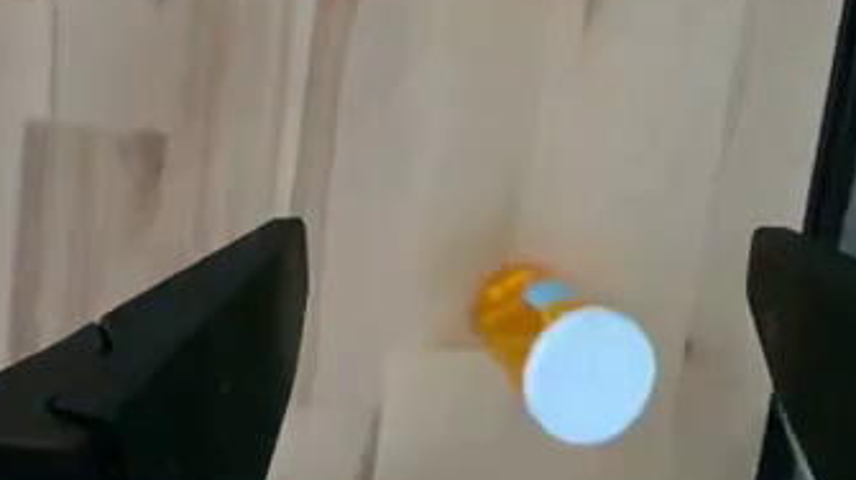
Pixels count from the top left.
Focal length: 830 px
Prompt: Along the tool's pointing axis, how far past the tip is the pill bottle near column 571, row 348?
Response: 0.130 meters

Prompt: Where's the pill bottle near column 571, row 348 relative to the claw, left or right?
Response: Right

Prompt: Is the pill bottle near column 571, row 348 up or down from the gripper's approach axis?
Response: Down

